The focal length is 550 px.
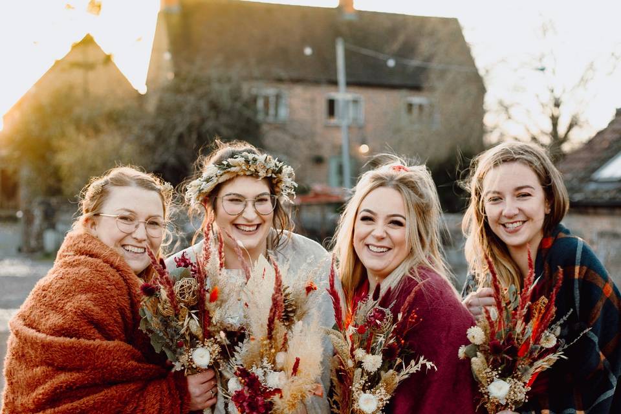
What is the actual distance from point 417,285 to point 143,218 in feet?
5.05

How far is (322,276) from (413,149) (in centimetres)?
1771

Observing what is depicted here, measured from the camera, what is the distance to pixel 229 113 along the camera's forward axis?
18656 millimetres

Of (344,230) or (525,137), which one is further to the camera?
(525,137)

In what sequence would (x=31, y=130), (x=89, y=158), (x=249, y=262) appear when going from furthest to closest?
(x=31, y=130)
(x=89, y=158)
(x=249, y=262)

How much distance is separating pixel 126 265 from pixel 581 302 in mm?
2421

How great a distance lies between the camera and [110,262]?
284 centimetres

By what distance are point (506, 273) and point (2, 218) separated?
3282cm

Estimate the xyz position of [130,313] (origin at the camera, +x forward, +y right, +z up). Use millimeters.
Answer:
(2734, -895, -529)

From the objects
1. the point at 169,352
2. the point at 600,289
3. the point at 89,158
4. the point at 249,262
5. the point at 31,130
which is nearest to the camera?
the point at 169,352

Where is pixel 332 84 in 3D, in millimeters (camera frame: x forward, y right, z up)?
(26172, 1061, 5830)

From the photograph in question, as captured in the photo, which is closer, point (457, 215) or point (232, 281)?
point (232, 281)

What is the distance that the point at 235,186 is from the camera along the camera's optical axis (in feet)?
11.4

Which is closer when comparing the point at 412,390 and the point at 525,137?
the point at 412,390

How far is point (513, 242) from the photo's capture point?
323 cm

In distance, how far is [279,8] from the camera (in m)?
28.6

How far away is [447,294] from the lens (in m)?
2.77

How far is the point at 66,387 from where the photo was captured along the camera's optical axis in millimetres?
2453

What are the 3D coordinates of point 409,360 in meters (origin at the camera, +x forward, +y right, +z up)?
(2.62, 0.47, -0.73)

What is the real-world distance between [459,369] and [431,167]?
18517 mm

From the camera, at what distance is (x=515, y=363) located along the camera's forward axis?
100 inches

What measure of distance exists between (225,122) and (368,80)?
407 inches

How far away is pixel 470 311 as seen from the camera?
3262mm
